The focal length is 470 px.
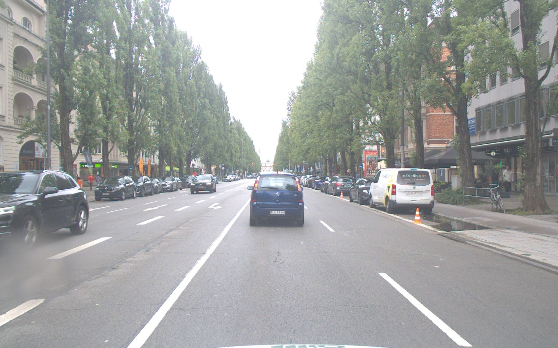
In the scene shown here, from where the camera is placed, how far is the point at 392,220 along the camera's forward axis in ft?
54.0

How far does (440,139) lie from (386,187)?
33.3 m

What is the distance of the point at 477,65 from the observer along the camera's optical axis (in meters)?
19.3

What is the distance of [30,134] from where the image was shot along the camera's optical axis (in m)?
36.4

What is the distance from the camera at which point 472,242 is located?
11187 mm

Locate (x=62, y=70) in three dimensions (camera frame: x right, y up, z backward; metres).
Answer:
(-17.41, 7.61, -37.00)

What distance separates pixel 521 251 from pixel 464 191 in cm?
1618

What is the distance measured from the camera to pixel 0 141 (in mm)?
39149

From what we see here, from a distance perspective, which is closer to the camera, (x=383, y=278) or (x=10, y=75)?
(x=383, y=278)

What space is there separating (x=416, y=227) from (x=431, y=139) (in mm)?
39083

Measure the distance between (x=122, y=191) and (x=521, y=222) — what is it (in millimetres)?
25051

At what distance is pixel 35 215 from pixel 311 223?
7.99 m

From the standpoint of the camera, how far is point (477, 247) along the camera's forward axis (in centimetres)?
1021

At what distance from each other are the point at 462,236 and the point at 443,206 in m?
11.2

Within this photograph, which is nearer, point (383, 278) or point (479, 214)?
point (383, 278)

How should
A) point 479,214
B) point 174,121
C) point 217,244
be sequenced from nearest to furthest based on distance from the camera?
point 217,244 < point 479,214 < point 174,121

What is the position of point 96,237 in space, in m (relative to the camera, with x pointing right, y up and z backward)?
(-4.74, -1.59, -11.86)

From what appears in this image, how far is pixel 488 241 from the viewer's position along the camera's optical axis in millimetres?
10883

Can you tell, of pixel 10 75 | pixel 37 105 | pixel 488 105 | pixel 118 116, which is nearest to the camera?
pixel 488 105

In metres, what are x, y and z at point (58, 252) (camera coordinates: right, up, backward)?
(-4.57, -1.58, -9.53)

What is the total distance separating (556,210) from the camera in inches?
730

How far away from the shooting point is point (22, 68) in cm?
4431

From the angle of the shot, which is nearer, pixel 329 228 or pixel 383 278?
pixel 383 278
